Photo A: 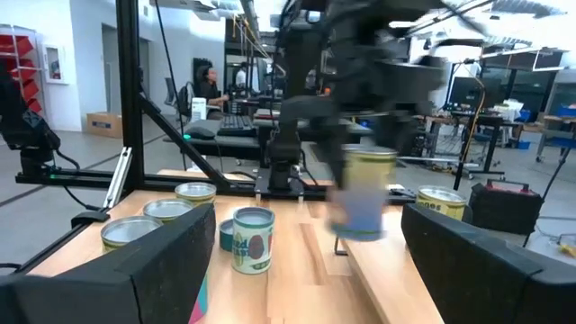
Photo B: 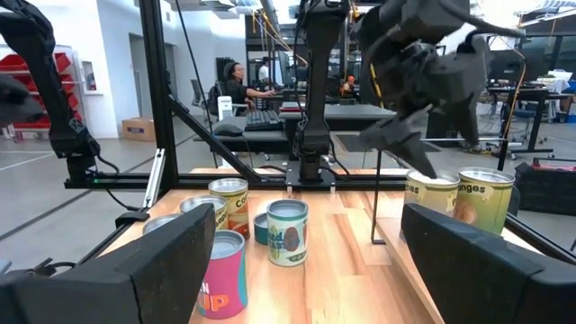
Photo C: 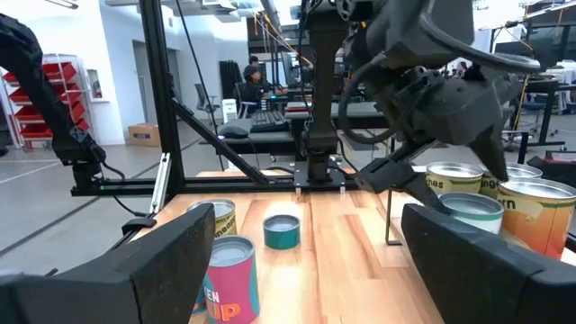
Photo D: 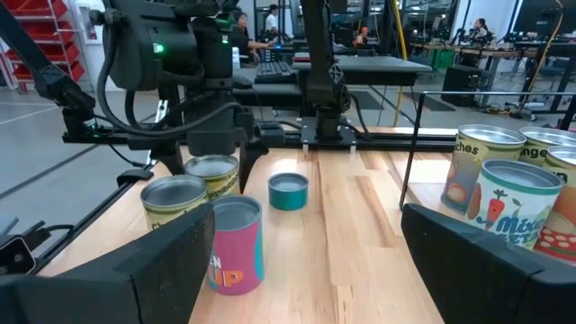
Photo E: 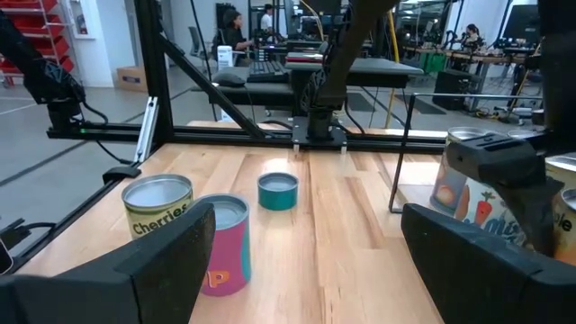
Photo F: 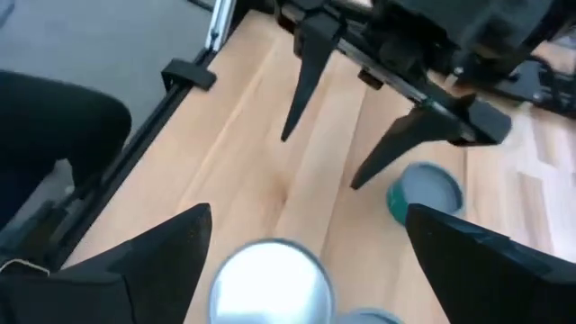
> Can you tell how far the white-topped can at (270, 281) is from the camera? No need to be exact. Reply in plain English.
The depth is 15 cm.
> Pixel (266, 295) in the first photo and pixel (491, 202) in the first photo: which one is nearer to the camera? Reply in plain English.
It looks like pixel (266, 295) in the first photo is nearer.
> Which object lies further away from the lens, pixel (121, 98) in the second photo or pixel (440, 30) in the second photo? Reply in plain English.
Pixel (121, 98) in the second photo is the farther one.
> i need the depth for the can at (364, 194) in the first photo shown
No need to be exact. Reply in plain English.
31 cm or so.
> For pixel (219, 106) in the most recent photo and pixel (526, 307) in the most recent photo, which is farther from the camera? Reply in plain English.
Pixel (219, 106) in the most recent photo is the farther one.
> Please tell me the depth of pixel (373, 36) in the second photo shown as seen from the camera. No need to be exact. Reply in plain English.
I'd say 34 cm.
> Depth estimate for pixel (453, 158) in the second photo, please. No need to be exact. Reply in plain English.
347 cm or so.
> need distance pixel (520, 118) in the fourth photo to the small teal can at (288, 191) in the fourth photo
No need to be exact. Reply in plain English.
Close to 411 cm.
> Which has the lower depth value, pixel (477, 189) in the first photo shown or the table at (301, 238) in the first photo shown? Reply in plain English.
That would be the table at (301, 238) in the first photo shown.
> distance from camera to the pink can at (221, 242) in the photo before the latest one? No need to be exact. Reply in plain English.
That's 27 cm.
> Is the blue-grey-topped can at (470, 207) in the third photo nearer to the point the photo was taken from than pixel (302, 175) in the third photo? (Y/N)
Y
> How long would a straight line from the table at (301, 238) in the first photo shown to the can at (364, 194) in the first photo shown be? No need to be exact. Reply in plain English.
I get 27 cm.
